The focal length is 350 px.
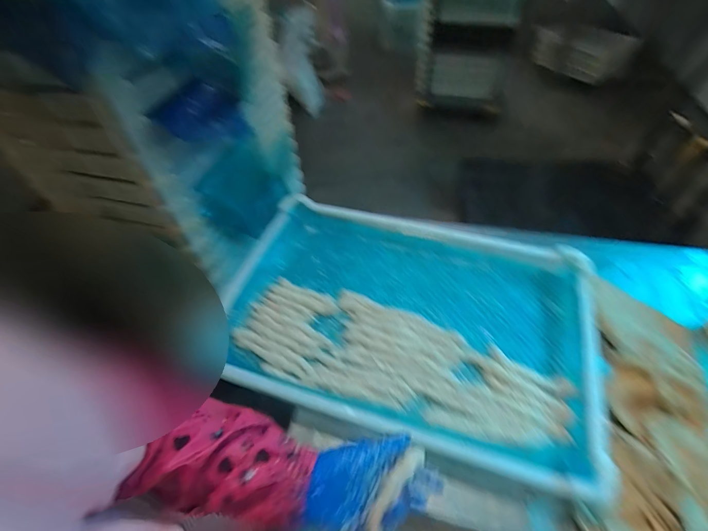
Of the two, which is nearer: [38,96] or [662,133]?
[38,96]

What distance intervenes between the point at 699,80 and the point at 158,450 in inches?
91.87

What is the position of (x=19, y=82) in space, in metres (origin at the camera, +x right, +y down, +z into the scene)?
(-0.551, -0.302, 0.572)

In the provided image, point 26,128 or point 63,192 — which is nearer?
point 26,128

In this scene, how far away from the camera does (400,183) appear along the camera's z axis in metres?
2.016

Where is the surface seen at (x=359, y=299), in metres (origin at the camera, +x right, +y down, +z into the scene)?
(0.010, 0.060, 0.614)

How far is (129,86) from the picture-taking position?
1.920 feet

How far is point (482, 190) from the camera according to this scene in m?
2.084

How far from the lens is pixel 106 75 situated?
570mm

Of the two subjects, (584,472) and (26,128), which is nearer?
(584,472)

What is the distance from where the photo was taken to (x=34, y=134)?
2.237 ft

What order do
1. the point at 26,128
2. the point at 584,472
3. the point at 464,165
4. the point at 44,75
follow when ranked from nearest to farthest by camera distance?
the point at 584,472 < the point at 44,75 < the point at 26,128 < the point at 464,165

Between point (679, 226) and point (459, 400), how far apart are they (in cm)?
175.3

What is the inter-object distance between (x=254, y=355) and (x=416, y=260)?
34.6 cm

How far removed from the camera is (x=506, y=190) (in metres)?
2.059

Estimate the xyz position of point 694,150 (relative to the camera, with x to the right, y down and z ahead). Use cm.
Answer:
(150.6, -50.9, 153.7)

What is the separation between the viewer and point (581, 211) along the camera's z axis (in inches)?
72.99

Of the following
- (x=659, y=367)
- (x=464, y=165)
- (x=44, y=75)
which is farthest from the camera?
(x=464, y=165)

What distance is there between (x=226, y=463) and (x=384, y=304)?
14.30 inches

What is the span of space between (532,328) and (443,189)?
1.642m

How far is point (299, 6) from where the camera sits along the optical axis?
226.1cm

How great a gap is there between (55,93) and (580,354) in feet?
3.015

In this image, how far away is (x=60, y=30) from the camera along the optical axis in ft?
1.571
